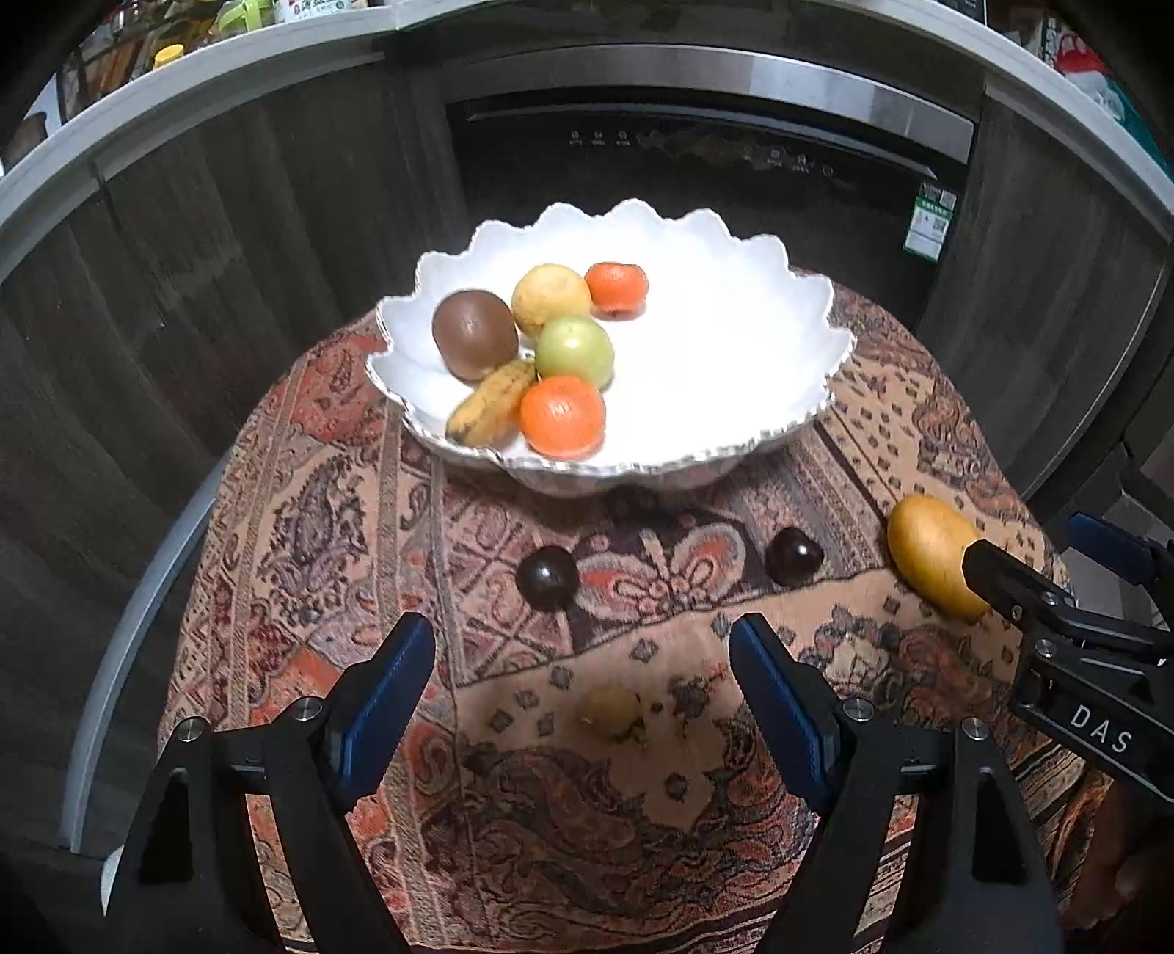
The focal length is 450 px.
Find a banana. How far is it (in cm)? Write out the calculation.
Pixel: (486, 415)
Edges: (476, 387), (516, 423)
Apparent size = √((516 - 476)² + (423 - 387)²) = 54 px
Real size ≈ 2.8 cm
Distance = focal length × real size / apparent size = 450 × 2.8 / 54 = 23.3 cm
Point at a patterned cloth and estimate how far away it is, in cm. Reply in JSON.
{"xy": [511, 829], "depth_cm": 14.6}
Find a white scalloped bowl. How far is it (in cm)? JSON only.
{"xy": [731, 352], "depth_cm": 28.5}
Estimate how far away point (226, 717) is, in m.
0.168
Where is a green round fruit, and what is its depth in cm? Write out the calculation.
Pixel: (572, 346)
Edges: (536, 341), (614, 357)
Apparent size = √((614 - 536)² + (357 - 341)²) = 80 px
Real size ≈ 4.6 cm
Distance = focal length × real size / apparent size = 450 × 4.6 / 80 = 25.9 cm
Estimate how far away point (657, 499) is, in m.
0.236
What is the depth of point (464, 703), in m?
0.179
